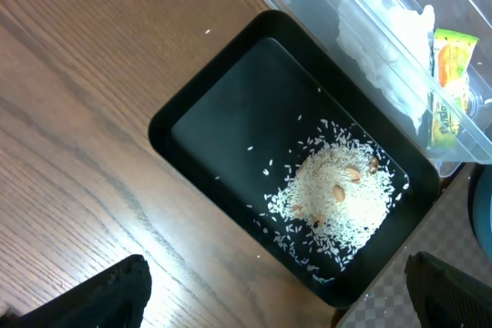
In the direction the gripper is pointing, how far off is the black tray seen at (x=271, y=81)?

Estimated 0.268 meters.

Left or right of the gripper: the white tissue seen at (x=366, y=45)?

Right, judging by the image.

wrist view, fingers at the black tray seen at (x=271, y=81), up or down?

Looks like up.

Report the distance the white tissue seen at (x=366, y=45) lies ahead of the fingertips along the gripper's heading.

0.256 meters ahead.

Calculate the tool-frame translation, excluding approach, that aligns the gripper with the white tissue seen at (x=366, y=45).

Move the gripper 0.093 meters to the right and 0.050 meters up.

